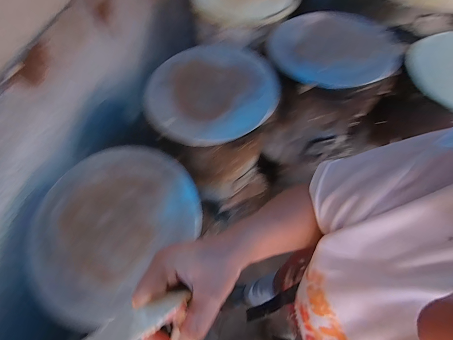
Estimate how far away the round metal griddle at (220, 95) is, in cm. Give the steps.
Edges: (143, 94), (281, 94)
True span ≈ 39.3 cm
Apparent span = 281 - 143 = 138 px
Focal length ≈ 230 px
Distance from the camera = focal length × true span / apparent span = 230 × 39.3 / 138 = 65.5 cm
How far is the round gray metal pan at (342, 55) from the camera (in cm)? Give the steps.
Edges: (266, 50), (403, 50)
True span ≈ 43.4 cm
Apparent span = 403 - 266 = 137 px
Distance from the camera = focal length × true span / apparent span = 230 × 43.4 / 137 = 72.9 cm
